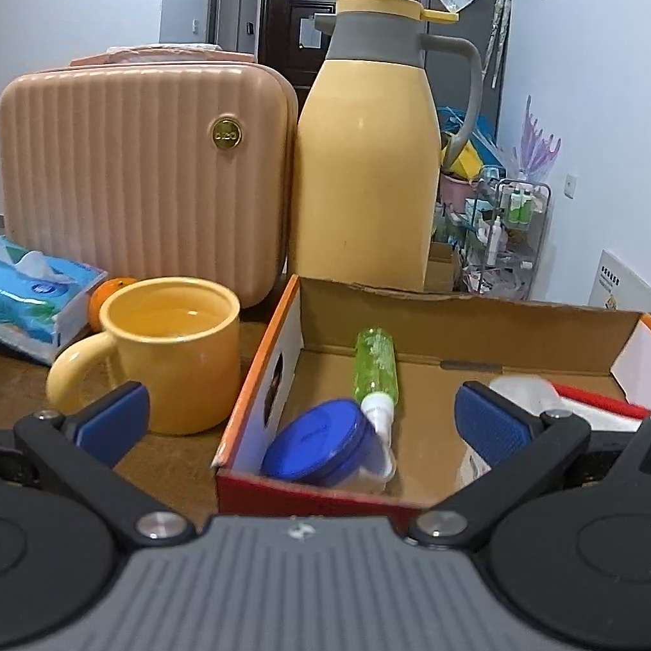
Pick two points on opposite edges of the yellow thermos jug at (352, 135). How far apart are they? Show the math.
True size ≈ 13.7 cm
Endpoints: (297, 126), (444, 152)
Size in the image = √((444 − 297)² + (152 − 126)²) = 149 px
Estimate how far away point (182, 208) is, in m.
0.417
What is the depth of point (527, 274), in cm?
196.7
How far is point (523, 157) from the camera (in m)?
2.205
